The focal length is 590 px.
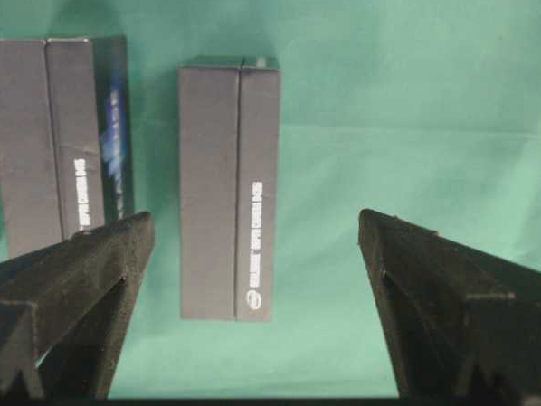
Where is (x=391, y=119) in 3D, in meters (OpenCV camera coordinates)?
(0.081, -0.056, 0.396)

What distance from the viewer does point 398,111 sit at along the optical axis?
39.5 centimetres

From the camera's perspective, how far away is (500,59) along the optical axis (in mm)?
386

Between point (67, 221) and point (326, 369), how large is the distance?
0.236 metres

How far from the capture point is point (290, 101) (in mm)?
391

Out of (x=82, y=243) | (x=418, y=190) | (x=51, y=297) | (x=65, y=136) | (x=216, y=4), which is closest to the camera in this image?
(x=51, y=297)

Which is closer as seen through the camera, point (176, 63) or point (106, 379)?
point (106, 379)

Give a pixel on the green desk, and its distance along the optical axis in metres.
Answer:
[408,99], 0.393 metres

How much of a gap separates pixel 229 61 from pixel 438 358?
0.257 meters

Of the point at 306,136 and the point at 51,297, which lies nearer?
the point at 51,297

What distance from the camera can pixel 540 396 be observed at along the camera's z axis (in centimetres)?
7.9

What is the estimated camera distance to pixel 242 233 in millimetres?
322

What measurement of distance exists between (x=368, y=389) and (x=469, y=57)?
0.257 meters

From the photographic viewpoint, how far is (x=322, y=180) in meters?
0.407

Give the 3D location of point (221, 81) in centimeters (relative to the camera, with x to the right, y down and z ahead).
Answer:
(-2.5, -6.1, 29.7)

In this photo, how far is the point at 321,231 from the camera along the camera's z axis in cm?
41.8

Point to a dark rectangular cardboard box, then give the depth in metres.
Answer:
(227, 187), 0.315 metres

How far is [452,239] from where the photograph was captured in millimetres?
423

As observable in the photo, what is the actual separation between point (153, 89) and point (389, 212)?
0.182 metres
